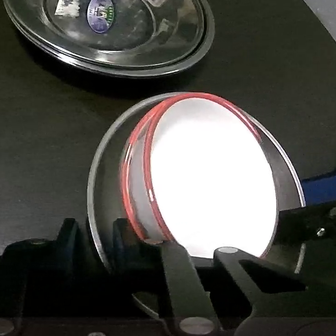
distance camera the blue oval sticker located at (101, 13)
Around 24.8 centimeters
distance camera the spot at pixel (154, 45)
Around 25.0 centimeters
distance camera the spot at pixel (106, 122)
Around 22.5 centimeters
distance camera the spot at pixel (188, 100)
Around 16.2 centimeters
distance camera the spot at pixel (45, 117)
Around 20.8 centimeters
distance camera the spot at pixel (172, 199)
Around 14.9 centimeters
